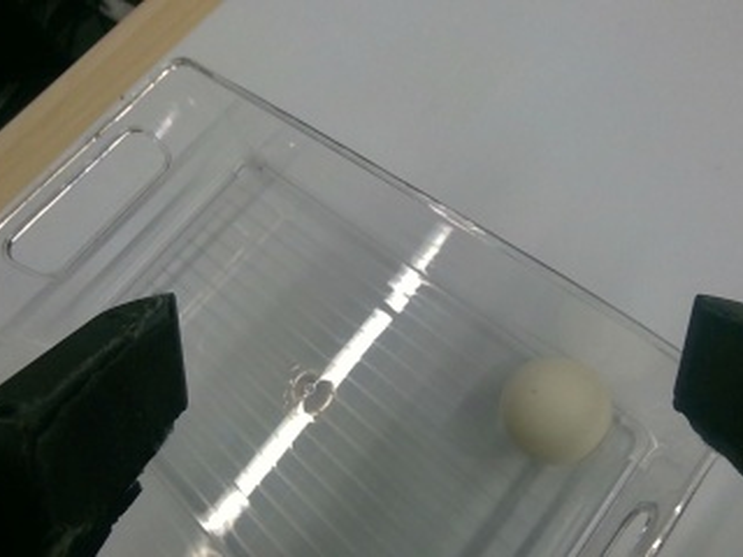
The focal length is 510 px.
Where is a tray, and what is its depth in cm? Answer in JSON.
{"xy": [365, 312], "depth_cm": 25.0}
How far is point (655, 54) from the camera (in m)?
0.276
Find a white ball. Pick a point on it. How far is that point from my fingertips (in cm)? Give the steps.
Where the fingertips would meet: at (428, 312), depth ~ 11.4 cm
White ball: at (553, 393), depth ~ 17.9 cm
Ahead = object depth - fingertip depth = 17.9 - 11.4 = 6.5 cm
Right of the fingertips ~ 5.0 cm
Down from the fingertips ~ 3.3 cm
Total distance = sqrt(ahead**2 + right**2 + down**2) = sqrt(6.5**2 + 5.0**2 + 3.3**2) = 8.8 cm
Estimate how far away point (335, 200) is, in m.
0.279
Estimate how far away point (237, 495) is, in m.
0.227
